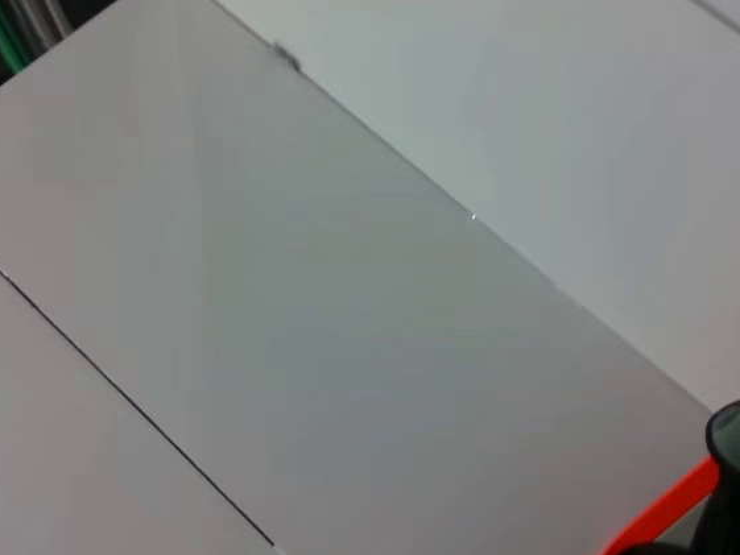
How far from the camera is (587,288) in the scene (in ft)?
2.668

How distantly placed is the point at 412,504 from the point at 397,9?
1.542 ft

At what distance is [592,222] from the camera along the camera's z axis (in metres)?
0.740

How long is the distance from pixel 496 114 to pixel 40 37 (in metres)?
2.538

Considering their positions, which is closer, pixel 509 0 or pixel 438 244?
pixel 509 0

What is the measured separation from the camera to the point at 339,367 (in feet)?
2.697

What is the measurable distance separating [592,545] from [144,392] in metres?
0.462

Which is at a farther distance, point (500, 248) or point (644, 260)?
point (500, 248)

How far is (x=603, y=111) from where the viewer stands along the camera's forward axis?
0.638 metres

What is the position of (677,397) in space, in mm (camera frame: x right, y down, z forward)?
(307, 120, 799)

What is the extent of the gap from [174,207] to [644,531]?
1.939ft

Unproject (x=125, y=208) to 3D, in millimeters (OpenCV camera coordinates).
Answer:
(-274, -77, 907)

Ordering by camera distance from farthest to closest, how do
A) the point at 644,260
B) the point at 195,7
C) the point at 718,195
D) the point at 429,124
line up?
the point at 195,7
the point at 429,124
the point at 644,260
the point at 718,195

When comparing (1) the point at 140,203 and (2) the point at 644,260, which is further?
(1) the point at 140,203

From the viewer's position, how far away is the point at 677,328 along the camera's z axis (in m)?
0.747

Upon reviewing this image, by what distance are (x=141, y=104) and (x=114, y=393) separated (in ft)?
1.174

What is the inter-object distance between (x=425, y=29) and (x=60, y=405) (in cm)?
51.4

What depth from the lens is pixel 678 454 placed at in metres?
0.777

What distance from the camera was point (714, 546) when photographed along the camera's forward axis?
2.148ft

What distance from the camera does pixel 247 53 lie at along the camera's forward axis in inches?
39.28

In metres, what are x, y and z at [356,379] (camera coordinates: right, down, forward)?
(-0.014, 0.104, 0.816)

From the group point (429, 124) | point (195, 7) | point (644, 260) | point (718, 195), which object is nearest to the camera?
point (718, 195)

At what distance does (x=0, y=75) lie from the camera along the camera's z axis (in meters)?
3.254
